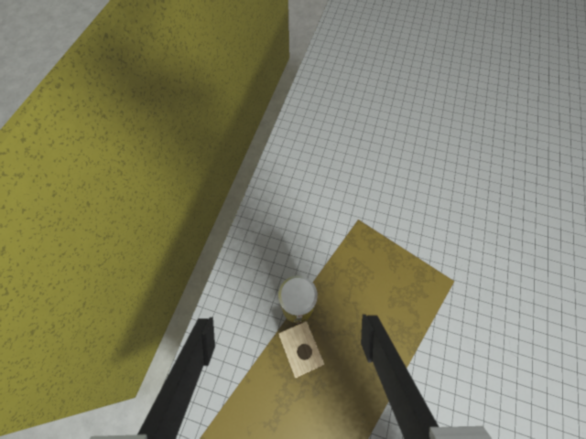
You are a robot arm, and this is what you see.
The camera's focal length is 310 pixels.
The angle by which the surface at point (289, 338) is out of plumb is 90 deg.
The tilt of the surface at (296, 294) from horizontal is 0 deg.
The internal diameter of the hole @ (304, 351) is 0.9 inches.
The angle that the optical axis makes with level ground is 67 deg.
